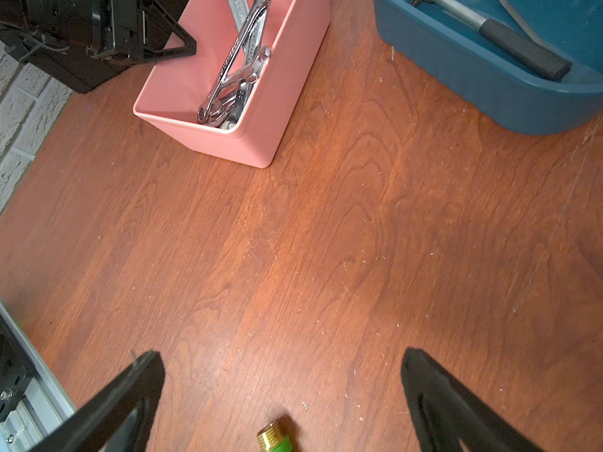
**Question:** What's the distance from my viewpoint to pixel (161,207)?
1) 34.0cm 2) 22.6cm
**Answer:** 1) 34.0cm

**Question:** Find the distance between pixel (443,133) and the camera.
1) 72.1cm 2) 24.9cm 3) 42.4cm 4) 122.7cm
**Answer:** 2) 24.9cm

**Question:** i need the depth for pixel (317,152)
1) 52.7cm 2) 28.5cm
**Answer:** 2) 28.5cm

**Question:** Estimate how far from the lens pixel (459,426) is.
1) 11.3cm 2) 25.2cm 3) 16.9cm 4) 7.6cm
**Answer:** 4) 7.6cm

